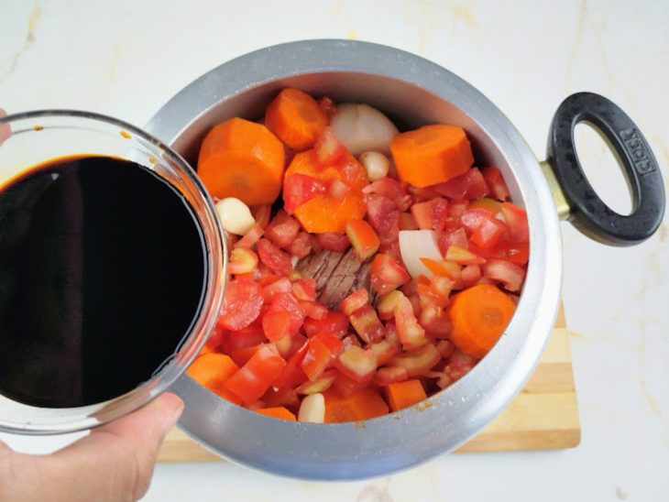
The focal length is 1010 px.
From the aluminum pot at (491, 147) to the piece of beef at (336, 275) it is 11.8 cm.
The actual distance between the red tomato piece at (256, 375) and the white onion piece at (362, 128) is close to 16.5 cm.
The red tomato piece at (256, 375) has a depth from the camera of 54.7 cm.
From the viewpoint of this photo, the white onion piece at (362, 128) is 60.8 cm away.
